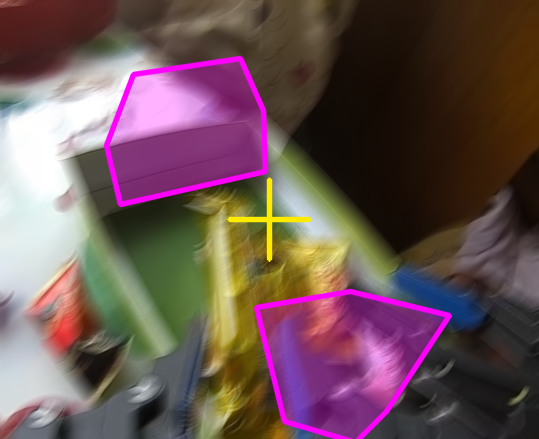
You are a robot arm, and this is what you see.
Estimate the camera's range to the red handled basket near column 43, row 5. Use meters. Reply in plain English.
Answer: Maybe 0.252 m.
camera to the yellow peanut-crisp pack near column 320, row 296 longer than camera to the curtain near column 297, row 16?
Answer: no
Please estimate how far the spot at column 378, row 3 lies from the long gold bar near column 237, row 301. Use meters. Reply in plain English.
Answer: About 0.811 m, straight-line.
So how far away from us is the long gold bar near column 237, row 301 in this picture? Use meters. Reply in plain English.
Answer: I'd say 0.135 m.
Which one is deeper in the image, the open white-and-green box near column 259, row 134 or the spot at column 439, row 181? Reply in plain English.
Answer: I'd go with the spot at column 439, row 181.
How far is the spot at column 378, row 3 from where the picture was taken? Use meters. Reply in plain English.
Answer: Close to 0.649 m.
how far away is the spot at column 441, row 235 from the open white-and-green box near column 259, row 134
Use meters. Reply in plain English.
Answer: Around 0.756 m.
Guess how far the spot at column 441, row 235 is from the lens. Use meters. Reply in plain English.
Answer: Its depth is about 0.824 m.
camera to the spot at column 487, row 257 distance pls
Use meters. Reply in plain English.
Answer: About 0.736 m.
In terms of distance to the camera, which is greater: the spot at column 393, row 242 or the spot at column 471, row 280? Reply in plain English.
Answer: It's the spot at column 393, row 242.
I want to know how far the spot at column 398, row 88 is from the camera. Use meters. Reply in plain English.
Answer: About 0.766 m.
